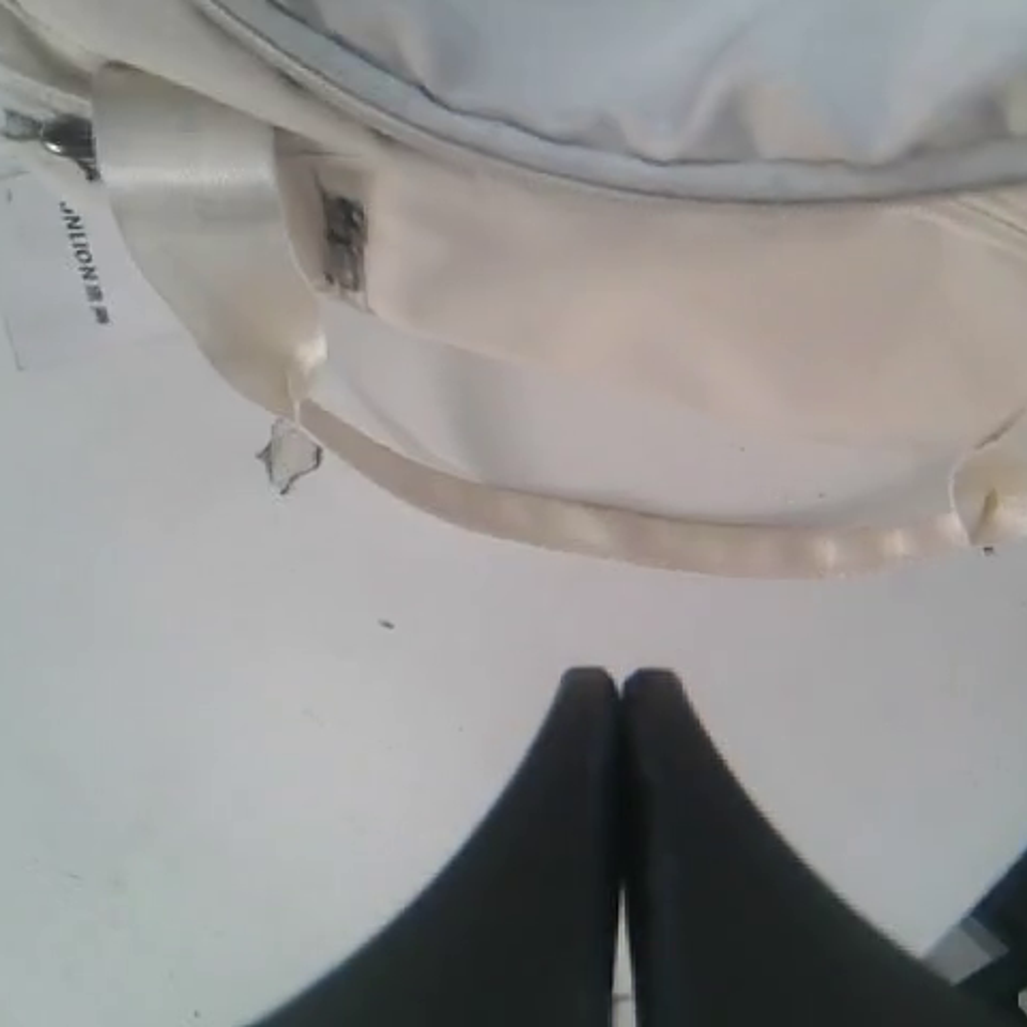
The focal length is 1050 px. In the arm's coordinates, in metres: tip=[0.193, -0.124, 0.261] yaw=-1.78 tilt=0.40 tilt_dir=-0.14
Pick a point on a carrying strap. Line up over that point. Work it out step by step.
Carrying strap: pixel (630, 533)
Where the gripper would land: (626, 585)
Offset right in the image ≈ 0.001 m
Offset up in the image ≈ 0.019 m
Image right, in the arm's axes = (cos(yaw), sin(yaw)) = (cos(-1.78), sin(-1.78)) = (-0.208, -0.978)
Image up, in the arm's axes = (-sin(yaw), cos(yaw)) = (0.978, -0.208)
Move = offset right × image right + offset up × image up = 0.001 × (-0.208, -0.978) + 0.019 × (0.978, -0.208) = (0.018, -0.005) m
Goal = tip + move = (0.193, -0.124) + (0.018, -0.005) = (0.211, -0.129) m
Length of the move = √(0.018² + (-0.005)²) = 0.019 m
Lined up already (within 0.02 m)? 0.019 < 0.02, so yes
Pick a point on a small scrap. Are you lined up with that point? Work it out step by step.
Small scrap: pixel (289, 456)
Where the gripper would land: (626, 585)
Offset right in the image ≈ -0.119 m
Offset up in the image ≈ 0.045 m
Image right, in the arm's axes = (cos(yaw), sin(yaw)) = (cos(-1.78), sin(-1.78)) = (-0.208, -0.978)
Image up, in the arm's axes = (-sin(yaw), cos(yaw)) = (0.978, -0.208)
Move = offset right × image right + offset up × image up = -0.119 × (-0.208, -0.978) + 0.045 × (0.978, -0.208) = (0.069, 0.107) m
Goal = tip + move = (0.193, -0.124) + (0.069, 0.107) = (0.262, -0.017) m
Length of the move = √(0.069² + 0.107²) = 0.127 m
Lined up (within 0.02 m)? 0.127 ≥ 0.02, so no
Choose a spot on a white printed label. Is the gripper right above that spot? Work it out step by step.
White printed label: pixel (71, 270)
Where the gripper would land: (626, 585)
Offset right in the image ≈ -0.198 m
Offset up in the image ≈ 0.111 m
Image right, in the arm's axes = (cos(yaw), sin(yaw)) = (cos(-1.78), sin(-1.78)) = (-0.208, -0.978)
Image up, in the arm's axes = (-sin(yaw), cos(yaw)) = (0.978, -0.208)
Move = offset right × image right + offset up × image up = -0.198 × (-0.208, -0.978) + 0.111 × (0.978, -0.208) = (0.150, 0.171) m
Goal = tip + move = (0.193, -0.124) + (0.150, 0.171) = (0.343, 0.047) m
Length of the move = √(0.150² + 0.171²) = 0.227 m
Lined up (within 0.02 m)? 0.227 ≥ 0.02, so no
